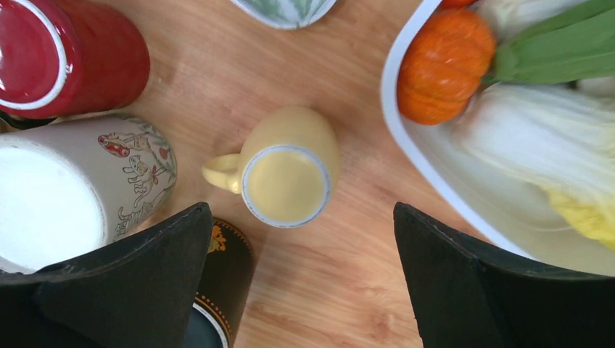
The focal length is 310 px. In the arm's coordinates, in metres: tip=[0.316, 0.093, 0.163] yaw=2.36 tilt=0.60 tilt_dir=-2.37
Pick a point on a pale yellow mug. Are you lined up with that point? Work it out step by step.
Pale yellow mug: pixel (283, 173)
Where the gripper would land, going straight down: (294, 181)
Gap right in the image ~ -0.007 m
Gap up in the image ~ 0.006 m
Image right, in the arm's axes = (cos(yaw), sin(yaw)) = (cos(2.36), sin(2.36)) = (-0.710, 0.704)
Image up, in the arm's axes = (-sin(yaw), cos(yaw)) = (-0.704, -0.710)
Move = gap right * image right + gap up * image up = -0.007 * (-0.710, 0.704) + 0.006 * (-0.704, -0.710) = (0.001, -0.009) m
New position = tip + move = (0.316, 0.093) + (0.001, -0.009) = (0.317, 0.084) m
Distance to move = sqrt(0.001**2 + (-0.009)**2) = 0.009 m
Lined up (within 0.02 m)? 0.009 < 0.02, so yes
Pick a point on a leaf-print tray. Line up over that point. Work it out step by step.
Leaf-print tray: pixel (287, 14)
Where the gripper would land, going straight down: (294, 181)
Gap right in the image ~ -0.006 m
Gap up in the image ~ 0.112 m
Image right, in the arm's axes = (cos(yaw), sin(yaw)) = (cos(2.36), sin(2.36)) = (-0.710, 0.704)
Image up, in the arm's axes = (-sin(yaw), cos(yaw)) = (-0.704, -0.710)
Move = gap right * image right + gap up * image up = -0.006 * (-0.710, 0.704) + 0.112 * (-0.704, -0.710) = (-0.075, -0.084) m
New position = tip + move = (0.316, 0.093) + (-0.075, -0.084) = (0.241, 0.009) m
Distance to move = sqrt((-0.075)**2 + (-0.084)**2) = 0.113 m
Lined up to begin with (within 0.02 m)? 0.113 >= 0.02, so no
